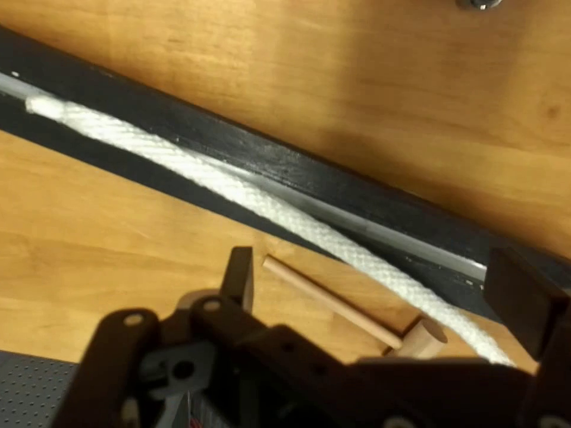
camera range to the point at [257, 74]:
13.2 inches
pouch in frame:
no
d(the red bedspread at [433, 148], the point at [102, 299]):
not found
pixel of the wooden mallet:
[331, 301]
